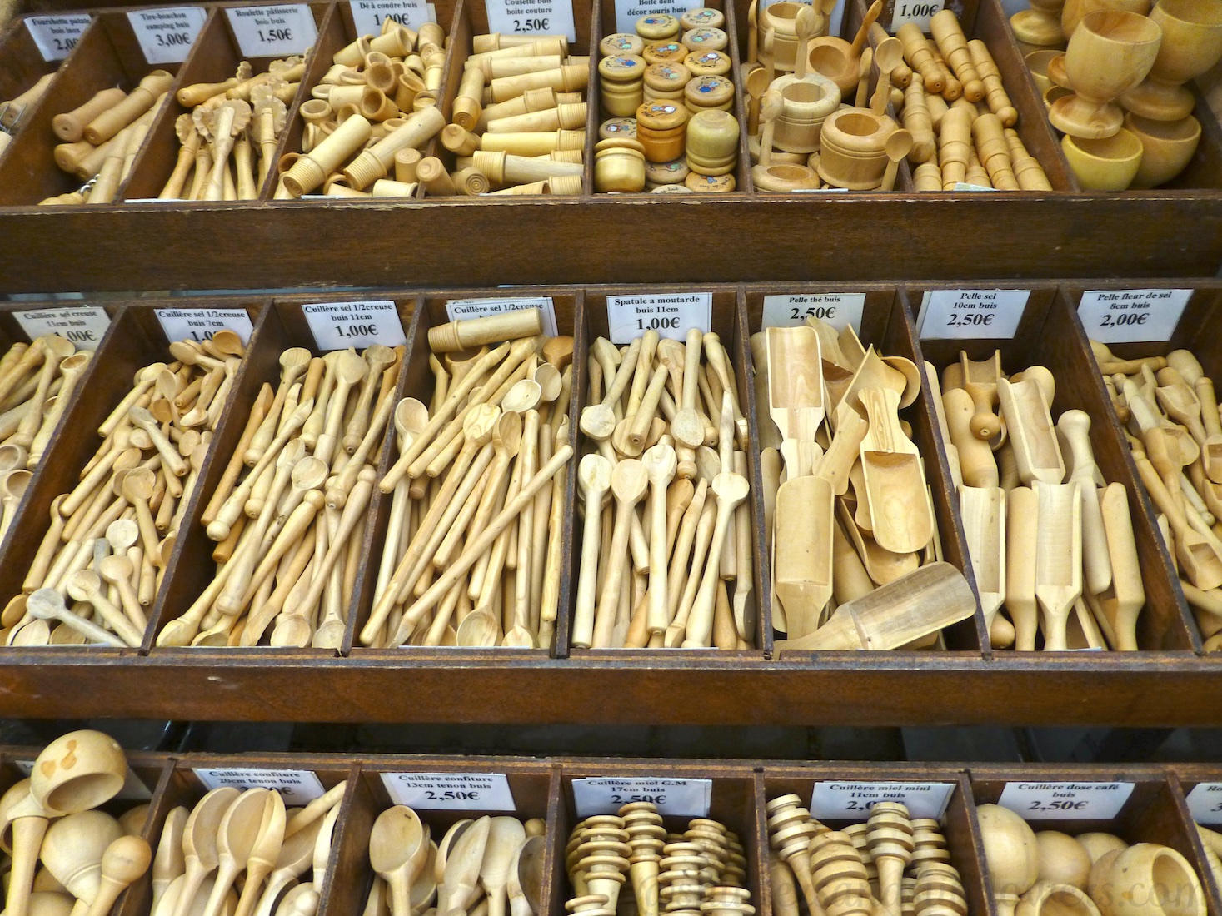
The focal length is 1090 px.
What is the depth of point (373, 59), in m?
0.927
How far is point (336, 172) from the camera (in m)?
0.868
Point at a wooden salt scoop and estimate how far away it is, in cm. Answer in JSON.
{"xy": [896, 613], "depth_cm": 62.5}
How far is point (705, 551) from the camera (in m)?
0.684
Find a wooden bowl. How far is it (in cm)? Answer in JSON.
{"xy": [1104, 160], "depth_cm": 77.4}
